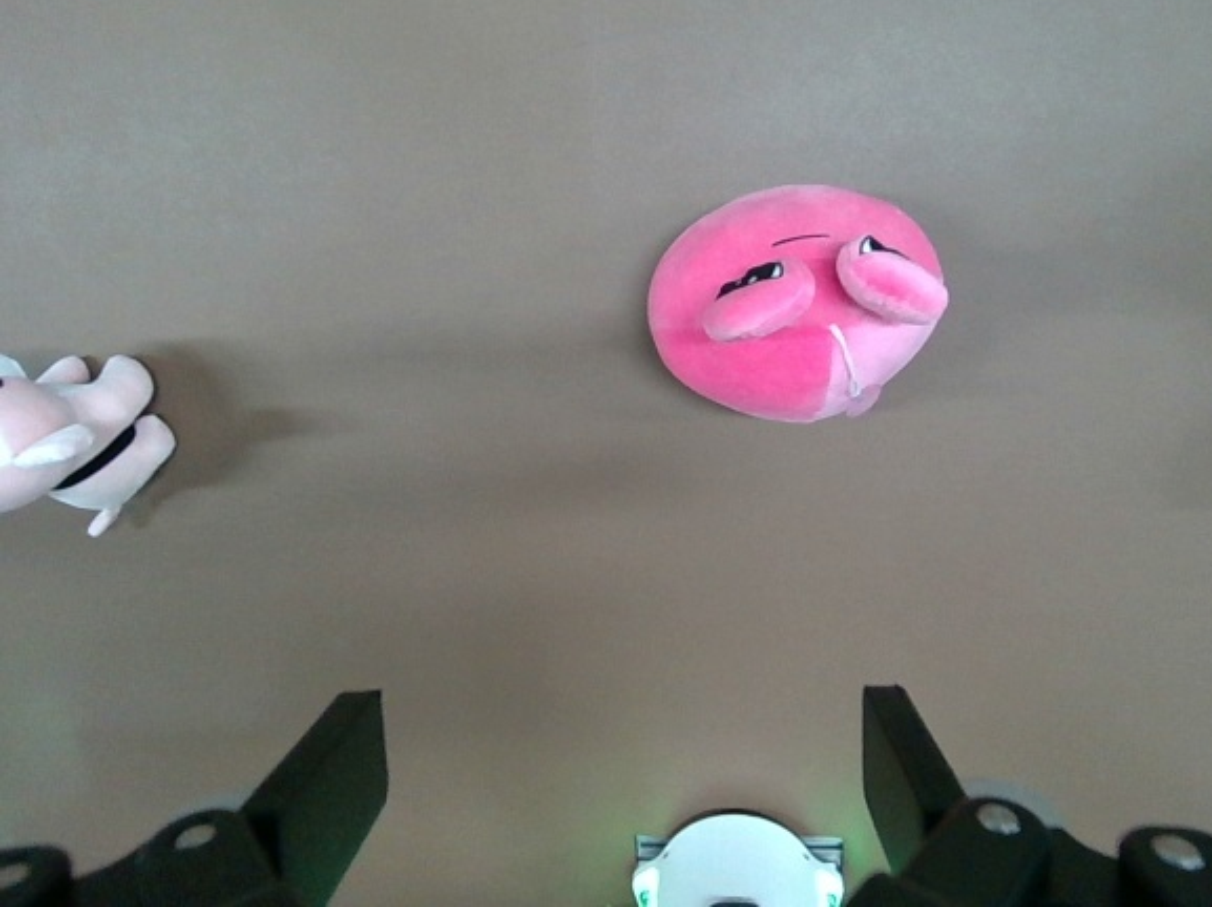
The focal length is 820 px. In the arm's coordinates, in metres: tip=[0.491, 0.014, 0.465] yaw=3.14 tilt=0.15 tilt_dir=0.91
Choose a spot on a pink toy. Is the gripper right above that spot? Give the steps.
Pink toy: pixel (795, 303)
Going straight down, the gripper lands at: (706, 368)
Gap right in the image ~ 0.049 m
Gap up in the image ~ 0.050 m
Image right, in the arm's axes = (cos(yaw), sin(yaw)) = (cos(3.14), sin(3.14)) = (-1.000, 0.002)
Image up, in the arm's axes = (-sin(yaw), cos(yaw)) = (-0.002, -1.000)
Move = gap right * image right + gap up * image up = 0.049 * (-1.000, 0.002) + 0.050 * (-0.002, -1.000) = (-0.049, -0.050) m
Target = tip + move = (0.491, 0.014) + (-0.049, -0.050) = (0.442, -0.036) m
Distance to move = sqrt((-0.049)**2 + (-0.050)**2) = 0.070 m
Lined up (within 0.02 m)? 0.070 >= 0.02, so no
